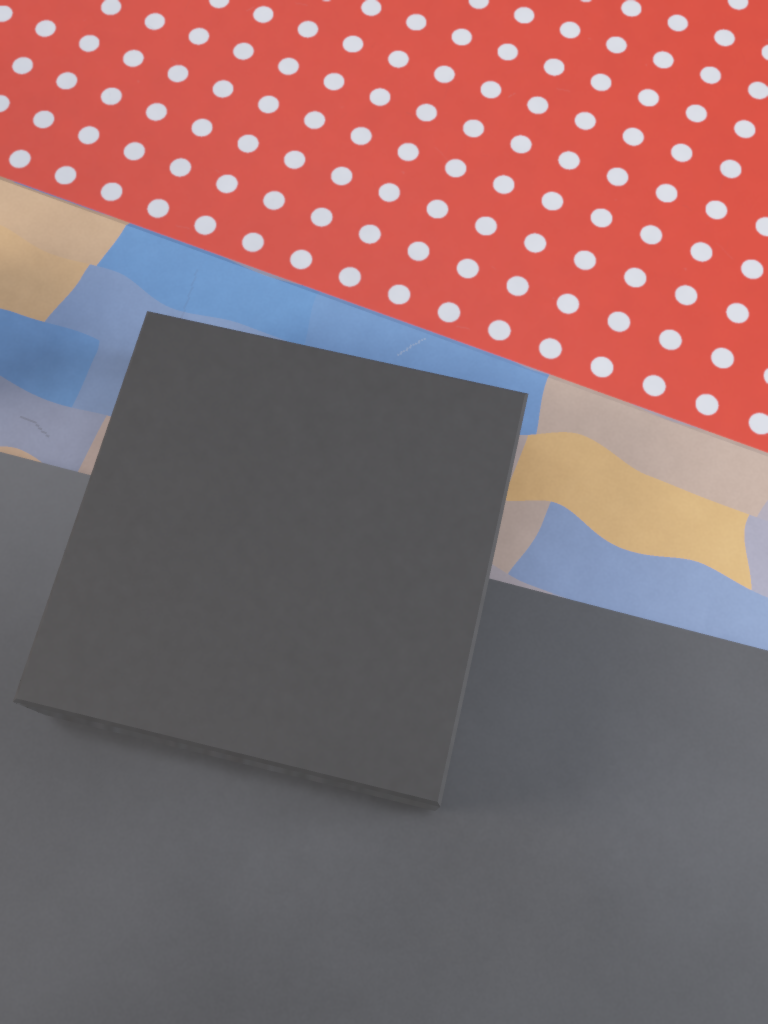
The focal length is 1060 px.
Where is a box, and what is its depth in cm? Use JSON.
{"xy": [281, 560], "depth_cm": 22.8}
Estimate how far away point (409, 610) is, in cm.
22.5
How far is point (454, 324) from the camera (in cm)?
113.1
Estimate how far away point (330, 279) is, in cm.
114.7
